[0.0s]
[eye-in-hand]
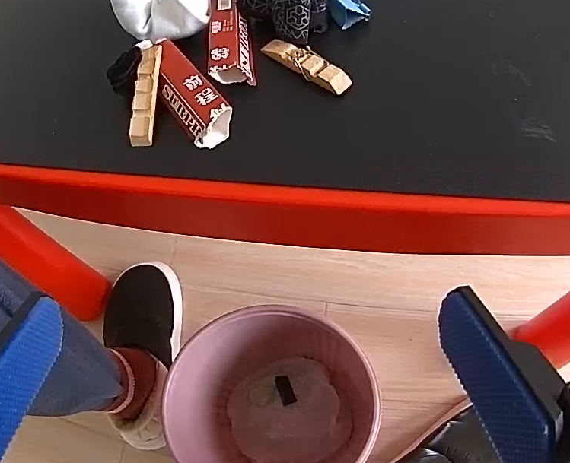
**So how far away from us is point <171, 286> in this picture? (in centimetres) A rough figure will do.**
about 69 centimetres

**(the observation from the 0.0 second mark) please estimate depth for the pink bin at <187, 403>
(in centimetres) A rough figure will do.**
about 48 centimetres

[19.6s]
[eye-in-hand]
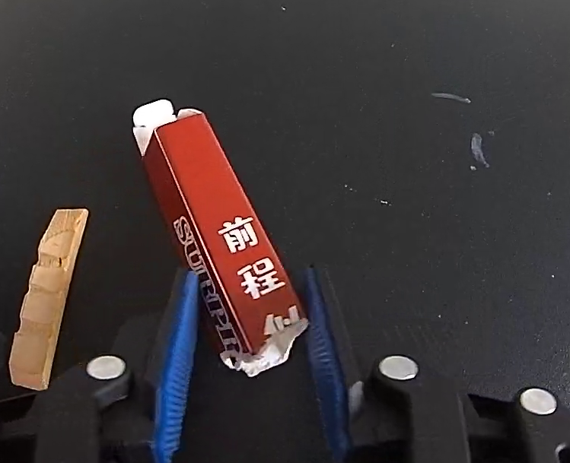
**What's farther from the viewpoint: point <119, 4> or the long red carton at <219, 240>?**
point <119, 4>

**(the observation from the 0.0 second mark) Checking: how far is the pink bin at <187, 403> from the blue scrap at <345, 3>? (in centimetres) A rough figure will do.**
about 42 centimetres

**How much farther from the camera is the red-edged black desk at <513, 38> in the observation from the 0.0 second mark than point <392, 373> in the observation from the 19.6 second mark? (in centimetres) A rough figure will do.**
16 centimetres

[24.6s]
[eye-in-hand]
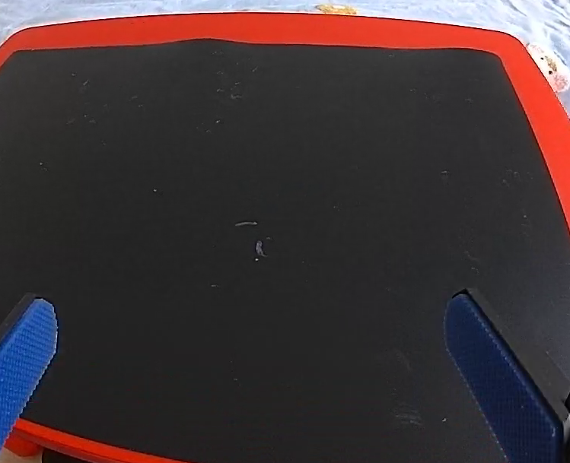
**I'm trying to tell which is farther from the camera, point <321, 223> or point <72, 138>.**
point <72, 138>

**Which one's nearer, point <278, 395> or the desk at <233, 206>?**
point <278, 395>

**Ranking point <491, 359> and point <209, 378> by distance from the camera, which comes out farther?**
point <209, 378>

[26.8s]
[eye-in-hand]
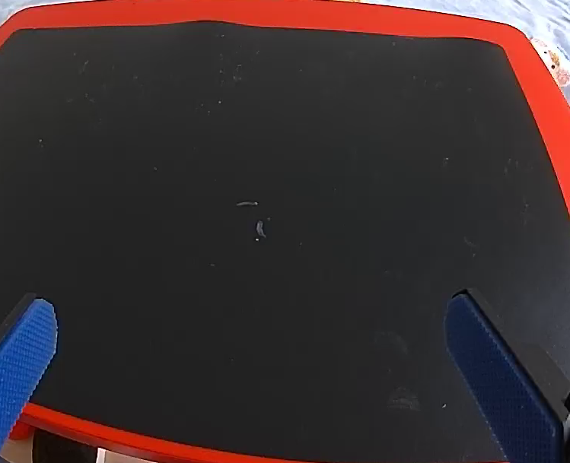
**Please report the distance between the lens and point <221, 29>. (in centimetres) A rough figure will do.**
about 50 centimetres

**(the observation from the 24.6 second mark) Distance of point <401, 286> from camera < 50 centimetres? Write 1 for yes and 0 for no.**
1

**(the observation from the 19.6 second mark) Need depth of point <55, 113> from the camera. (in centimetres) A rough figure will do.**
about 17 centimetres

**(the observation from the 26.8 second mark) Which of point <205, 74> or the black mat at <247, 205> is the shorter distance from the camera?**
the black mat at <247, 205>

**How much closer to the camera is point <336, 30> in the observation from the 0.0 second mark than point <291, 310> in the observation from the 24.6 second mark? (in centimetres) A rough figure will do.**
5 centimetres

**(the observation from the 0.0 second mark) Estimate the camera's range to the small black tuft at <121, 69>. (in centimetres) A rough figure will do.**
about 24 centimetres

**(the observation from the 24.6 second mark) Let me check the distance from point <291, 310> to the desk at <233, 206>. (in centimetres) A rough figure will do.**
about 10 centimetres

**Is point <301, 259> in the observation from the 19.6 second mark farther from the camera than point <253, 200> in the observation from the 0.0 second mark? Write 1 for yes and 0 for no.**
0

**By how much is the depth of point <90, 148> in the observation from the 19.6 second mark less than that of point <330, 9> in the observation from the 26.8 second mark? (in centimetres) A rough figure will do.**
38 centimetres

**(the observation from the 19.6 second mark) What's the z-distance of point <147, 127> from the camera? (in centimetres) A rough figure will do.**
about 15 centimetres

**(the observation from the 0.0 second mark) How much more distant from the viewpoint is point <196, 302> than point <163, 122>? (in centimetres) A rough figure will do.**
about 46 centimetres

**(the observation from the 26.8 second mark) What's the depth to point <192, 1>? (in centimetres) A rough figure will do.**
about 55 centimetres

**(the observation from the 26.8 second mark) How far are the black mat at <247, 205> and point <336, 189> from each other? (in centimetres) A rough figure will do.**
about 7 centimetres

